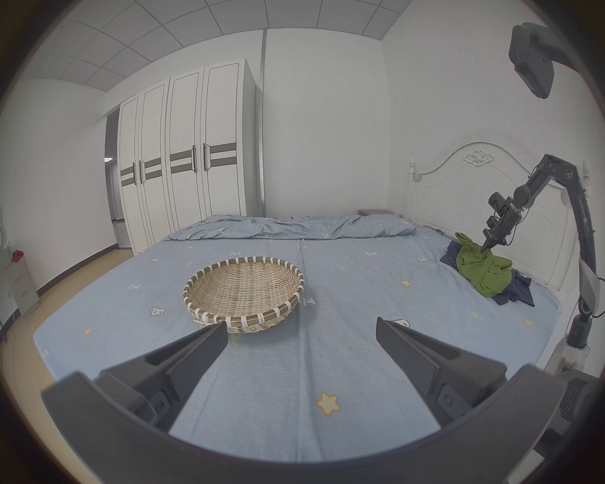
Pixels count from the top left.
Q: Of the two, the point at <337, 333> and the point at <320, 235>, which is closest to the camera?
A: the point at <337, 333>
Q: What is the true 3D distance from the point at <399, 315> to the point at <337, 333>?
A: approx. 165 millimetres
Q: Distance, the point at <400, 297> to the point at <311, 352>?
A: approx. 295 millimetres
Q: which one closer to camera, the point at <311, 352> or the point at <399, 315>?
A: the point at <311, 352>
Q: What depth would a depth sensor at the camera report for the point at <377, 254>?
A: approx. 682 millimetres
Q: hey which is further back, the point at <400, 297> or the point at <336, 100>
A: the point at <336, 100>
